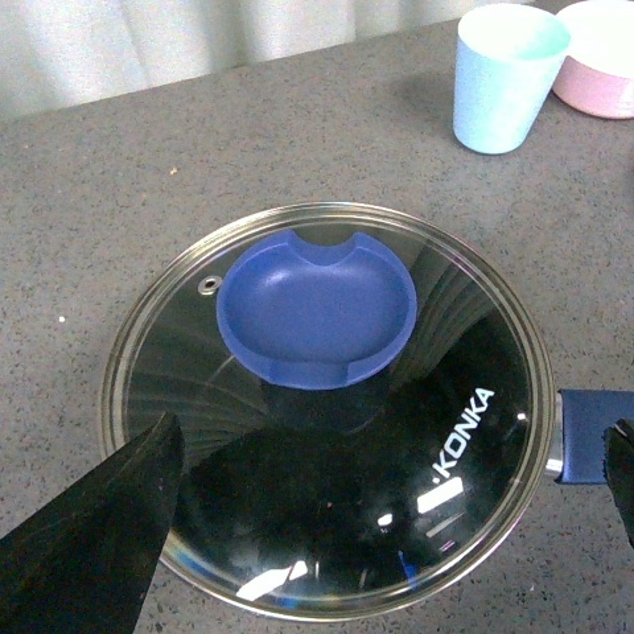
I need to move sideways to line up with the pot at pixel (311, 521), and the move is 2 cm to the left.
The distance from the camera to the pot at pixel (311, 521) is 17 cm.
From the wrist cam's viewpoint, getting the tool on the pot at pixel (311, 521) means going down.
